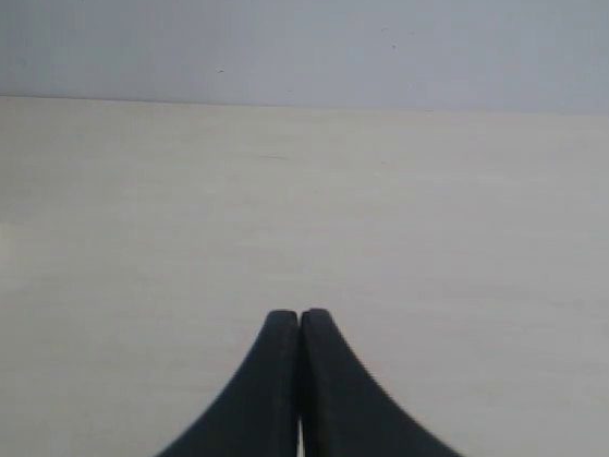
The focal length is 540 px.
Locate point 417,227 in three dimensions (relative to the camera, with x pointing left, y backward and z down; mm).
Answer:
(-96, -459, -1)

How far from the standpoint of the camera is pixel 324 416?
0.08 meters

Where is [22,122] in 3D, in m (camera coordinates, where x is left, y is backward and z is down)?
(0.324, -0.609, -0.121)

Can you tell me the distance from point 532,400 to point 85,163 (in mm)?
446

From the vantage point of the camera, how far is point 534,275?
412 mm

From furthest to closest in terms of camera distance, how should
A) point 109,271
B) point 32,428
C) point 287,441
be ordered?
point 109,271
point 32,428
point 287,441

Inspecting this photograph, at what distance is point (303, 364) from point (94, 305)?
0.32 meters

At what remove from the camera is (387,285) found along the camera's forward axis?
0.40 m

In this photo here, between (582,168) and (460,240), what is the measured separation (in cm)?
19.5

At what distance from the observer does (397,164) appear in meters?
0.55

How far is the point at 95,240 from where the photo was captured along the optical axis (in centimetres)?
43.6

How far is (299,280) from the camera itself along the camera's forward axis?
402 millimetres

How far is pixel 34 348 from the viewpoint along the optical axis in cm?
34.5

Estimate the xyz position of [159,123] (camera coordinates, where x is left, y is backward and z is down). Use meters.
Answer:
(0.169, -0.619, -0.122)

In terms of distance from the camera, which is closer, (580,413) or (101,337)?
(580,413)

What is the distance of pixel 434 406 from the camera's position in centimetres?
31.9

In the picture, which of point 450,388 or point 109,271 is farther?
point 109,271

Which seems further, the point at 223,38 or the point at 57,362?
the point at 223,38

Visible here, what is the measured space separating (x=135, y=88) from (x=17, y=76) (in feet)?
0.48

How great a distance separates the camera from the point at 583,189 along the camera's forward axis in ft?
1.69

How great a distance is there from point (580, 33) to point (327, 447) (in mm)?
654

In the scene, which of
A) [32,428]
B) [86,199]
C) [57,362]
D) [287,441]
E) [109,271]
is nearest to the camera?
[287,441]

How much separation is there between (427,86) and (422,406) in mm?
430
